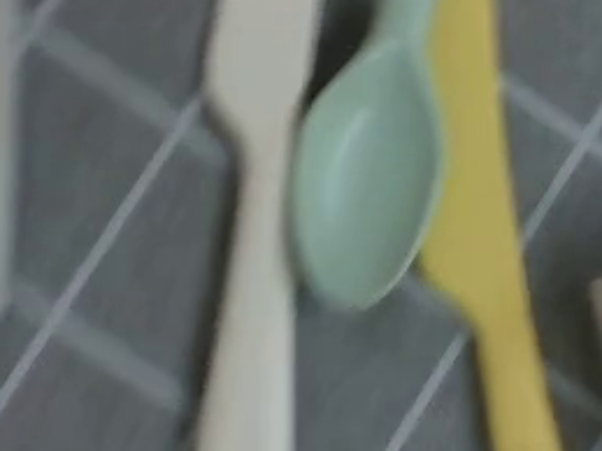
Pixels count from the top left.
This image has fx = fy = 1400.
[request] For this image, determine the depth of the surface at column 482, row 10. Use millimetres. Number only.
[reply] 322
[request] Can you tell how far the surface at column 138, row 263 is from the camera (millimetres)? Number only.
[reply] 320
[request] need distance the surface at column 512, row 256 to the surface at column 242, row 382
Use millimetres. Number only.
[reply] 68
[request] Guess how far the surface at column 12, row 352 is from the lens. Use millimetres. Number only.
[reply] 316
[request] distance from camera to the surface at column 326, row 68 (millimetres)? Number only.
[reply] 321
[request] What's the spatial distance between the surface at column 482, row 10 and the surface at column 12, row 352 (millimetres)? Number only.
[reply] 132
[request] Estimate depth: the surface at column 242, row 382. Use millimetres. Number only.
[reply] 305
